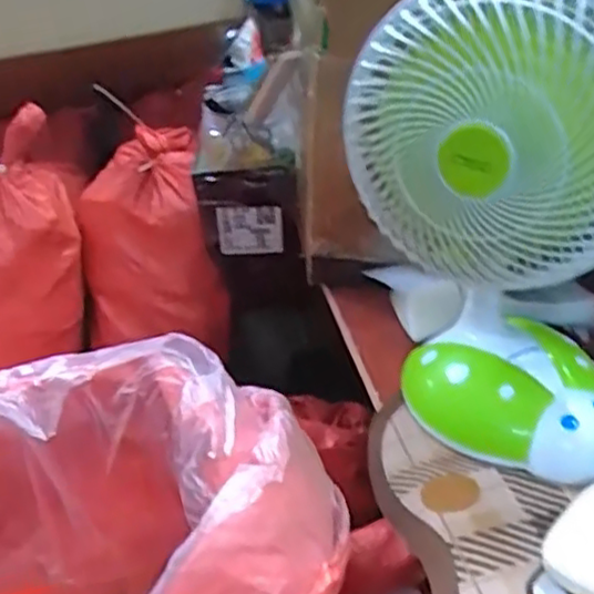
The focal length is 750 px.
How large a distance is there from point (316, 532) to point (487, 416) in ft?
0.632

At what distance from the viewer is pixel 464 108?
46.6 centimetres

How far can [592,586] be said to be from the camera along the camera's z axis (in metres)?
0.475

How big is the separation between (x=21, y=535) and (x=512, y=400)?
0.406 metres

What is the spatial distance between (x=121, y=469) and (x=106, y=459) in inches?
0.64

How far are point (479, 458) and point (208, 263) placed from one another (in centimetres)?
48.5

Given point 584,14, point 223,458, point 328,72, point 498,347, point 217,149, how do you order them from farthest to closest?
point 217,149, point 328,72, point 498,347, point 223,458, point 584,14

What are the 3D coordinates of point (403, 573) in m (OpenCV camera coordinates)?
(0.088, 0.227, 0.613)

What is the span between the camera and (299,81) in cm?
75.7

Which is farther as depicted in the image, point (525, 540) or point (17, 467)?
point (17, 467)

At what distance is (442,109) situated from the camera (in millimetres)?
472

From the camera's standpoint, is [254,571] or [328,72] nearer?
[254,571]

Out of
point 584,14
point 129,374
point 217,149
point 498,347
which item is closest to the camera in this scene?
point 584,14

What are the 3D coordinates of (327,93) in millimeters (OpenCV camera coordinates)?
(28, -188, 693)

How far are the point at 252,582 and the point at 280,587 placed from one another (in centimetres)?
2.5

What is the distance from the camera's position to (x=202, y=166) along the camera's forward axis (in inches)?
33.91

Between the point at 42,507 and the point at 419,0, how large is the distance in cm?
46.2

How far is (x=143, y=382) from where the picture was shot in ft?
1.815

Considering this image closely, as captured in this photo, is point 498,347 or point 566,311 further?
point 566,311

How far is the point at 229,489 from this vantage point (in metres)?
0.478

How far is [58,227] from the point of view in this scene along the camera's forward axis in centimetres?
90.8

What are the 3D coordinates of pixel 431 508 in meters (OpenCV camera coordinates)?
(0.099, 0.155, 0.546)

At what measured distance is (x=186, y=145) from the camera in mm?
1048
